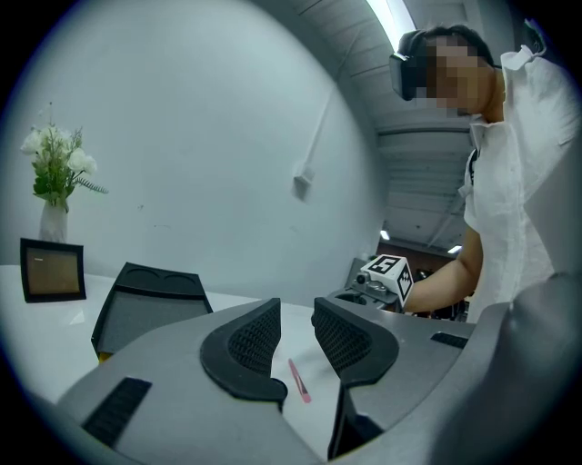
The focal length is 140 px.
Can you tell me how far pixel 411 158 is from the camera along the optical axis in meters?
1.449

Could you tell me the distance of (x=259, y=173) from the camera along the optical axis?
1.620ft

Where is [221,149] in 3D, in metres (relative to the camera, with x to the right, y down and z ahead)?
(-0.238, -0.272, 0.379)

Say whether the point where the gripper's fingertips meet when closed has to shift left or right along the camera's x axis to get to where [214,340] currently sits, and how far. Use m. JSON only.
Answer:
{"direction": "left", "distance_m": 0.049}

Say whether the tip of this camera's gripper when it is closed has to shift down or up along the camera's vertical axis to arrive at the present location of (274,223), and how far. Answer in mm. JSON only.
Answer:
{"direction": "up", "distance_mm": 89}

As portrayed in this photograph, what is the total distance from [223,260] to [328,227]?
2.148ft

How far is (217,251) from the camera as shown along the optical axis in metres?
0.438

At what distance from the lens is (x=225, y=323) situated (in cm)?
7.0

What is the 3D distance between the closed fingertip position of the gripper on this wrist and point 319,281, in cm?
89.4

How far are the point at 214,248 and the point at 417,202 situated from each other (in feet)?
11.082

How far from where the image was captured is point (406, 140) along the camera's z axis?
1152 millimetres

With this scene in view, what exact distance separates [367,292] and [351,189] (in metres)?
0.970

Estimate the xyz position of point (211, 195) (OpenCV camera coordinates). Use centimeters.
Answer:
(-26.5, -11.7, 39.4)

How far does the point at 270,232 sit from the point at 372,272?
431 mm

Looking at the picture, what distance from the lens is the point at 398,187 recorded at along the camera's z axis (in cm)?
214.8

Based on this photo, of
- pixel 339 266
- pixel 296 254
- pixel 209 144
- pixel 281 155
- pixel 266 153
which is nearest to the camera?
pixel 209 144

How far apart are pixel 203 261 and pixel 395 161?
98.45 inches

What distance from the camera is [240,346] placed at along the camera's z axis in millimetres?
65

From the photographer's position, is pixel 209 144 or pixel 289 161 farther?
pixel 289 161

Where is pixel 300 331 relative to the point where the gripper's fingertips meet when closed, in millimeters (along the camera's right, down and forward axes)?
(12, 262, 267)

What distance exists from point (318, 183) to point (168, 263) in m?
0.756

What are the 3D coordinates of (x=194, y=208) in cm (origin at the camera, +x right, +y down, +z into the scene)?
(-30.7, -7.3, 36.5)

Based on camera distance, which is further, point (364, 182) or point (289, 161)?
point (364, 182)

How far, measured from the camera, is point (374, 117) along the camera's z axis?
1.148m

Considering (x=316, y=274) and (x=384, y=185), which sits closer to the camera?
(x=316, y=274)

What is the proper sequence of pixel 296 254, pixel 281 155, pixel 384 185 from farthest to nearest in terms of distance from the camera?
1. pixel 384 185
2. pixel 296 254
3. pixel 281 155

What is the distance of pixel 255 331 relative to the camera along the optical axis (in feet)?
0.264
